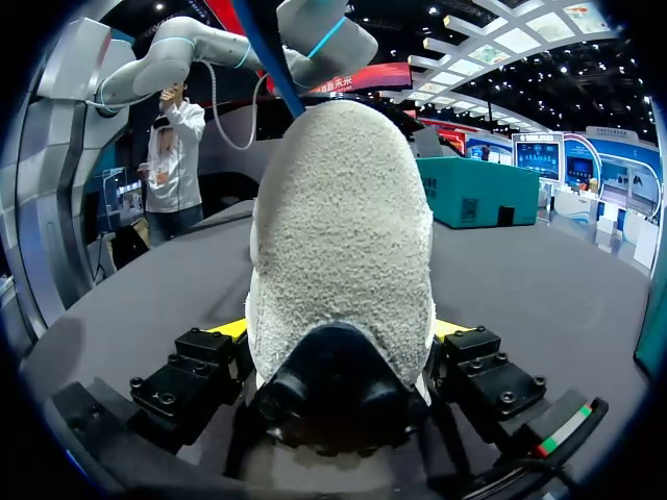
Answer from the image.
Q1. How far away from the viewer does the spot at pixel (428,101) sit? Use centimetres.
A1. roughly 525.7 centimetres

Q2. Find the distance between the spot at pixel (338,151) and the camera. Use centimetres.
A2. roughly 7.0 centimetres

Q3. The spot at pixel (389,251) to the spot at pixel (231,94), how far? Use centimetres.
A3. roughly 444.0 centimetres

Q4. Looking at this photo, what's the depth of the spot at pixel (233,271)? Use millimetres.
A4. roughly 254 millimetres

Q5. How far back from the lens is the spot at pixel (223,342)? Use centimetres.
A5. roughly 6.8 centimetres

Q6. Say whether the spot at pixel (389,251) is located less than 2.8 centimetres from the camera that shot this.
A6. no

